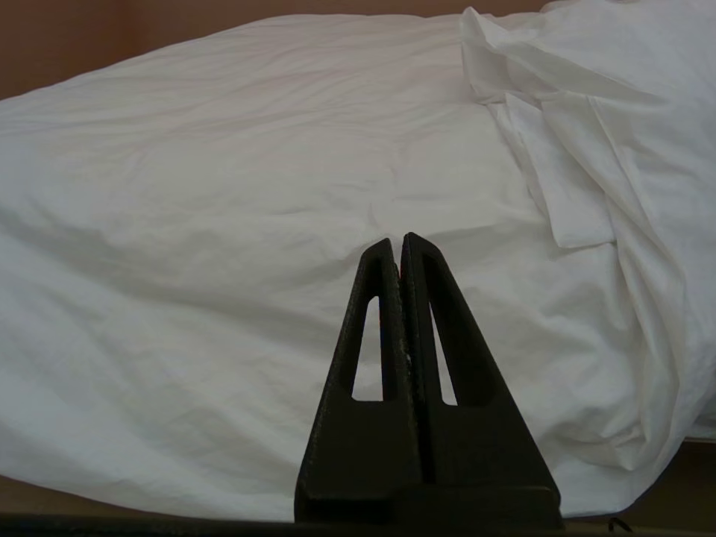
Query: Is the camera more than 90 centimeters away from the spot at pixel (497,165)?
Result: no
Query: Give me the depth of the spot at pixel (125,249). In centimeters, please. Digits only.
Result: 47.6
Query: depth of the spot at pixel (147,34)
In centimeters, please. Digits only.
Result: 254.5
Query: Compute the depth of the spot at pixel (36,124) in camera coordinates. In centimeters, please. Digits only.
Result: 63.1
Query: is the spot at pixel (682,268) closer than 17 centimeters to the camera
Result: no
